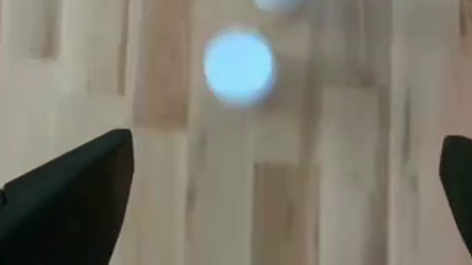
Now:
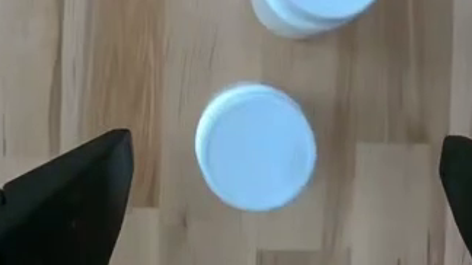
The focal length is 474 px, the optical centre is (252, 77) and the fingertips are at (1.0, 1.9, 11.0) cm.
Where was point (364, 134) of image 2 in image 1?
[328, 82]
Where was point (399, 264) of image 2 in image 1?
[355, 175]
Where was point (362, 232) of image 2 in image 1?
[328, 153]
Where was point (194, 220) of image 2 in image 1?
[211, 138]
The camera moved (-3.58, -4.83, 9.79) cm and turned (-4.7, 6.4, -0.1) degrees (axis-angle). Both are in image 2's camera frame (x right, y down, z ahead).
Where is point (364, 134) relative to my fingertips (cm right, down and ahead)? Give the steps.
Match in image 1: (328, 82)
Lens distortion: small
With the camera's turn undone = (328, 82) rotated by (4.7, -6.4, 0.1) degrees = (275, 43)
Shift in y = 43 - 134 = -91 px
Pixels from centre = 43 - 77 = -34 px
Depth = (focal length × move down - pixels from centre × move ahead) / shift = (474 × (-4.83) - (-34) × 9.79) / (-91) = (-2289.42 - (-332.86)) / (-91) = -1956.56 / (-91) = 21.5 cm
Right of the camera = (x - centre x) × depth / focal length = (364 - 252) × 21.5 / 474 = 5.1 cm
Down from the camera = (y - centre y) × depth / focal length = (134 - 77) × 21.5 / 474 = 2.6 cm
From the fingertips = (right, down, depth) - fingertips = (5.1, 2.6, 21.5) - (1.0, 1.9, 11.0) = (4.1, 0.7, 10.5) cm
If I closed now, would that point be between the fingertips? no
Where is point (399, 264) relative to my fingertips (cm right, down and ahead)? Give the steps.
Match in image 1: (355, 175)
Lens distortion: small
With the camera's turn undone = (355, 175) rotated by (4.7, -6.4, 0.1) degrees = (299, 134)
Shift in y = 134 - 264 = -130 px
Pixels from centre = 134 - 77 = 57 px
Depth = (focal length × move down - pixels from centre × move ahead) / shift = (474 × (-4.83) - 57 × 9.79) / (-130) = (-2289.42 - 558.03) / (-130) = -2847.45 / (-130) = 21.9 cm
Right of the camera = (x - centre x) × depth / focal length = (399 - 252) × 21.9 / 474 = 6.8 cm
Down from the camera = (y - centre y) × depth / focal length = (264 - 77) × 21.9 / 474 = 8.6 cm
From the fingertips = (right, down, depth) - fingertips = (6.8, 8.6, 21.9) - (1.0, 1.9, 11.0) = (5.8, 6.7, 10.9) cm
If I closed now, would that point be between the fingertips? no
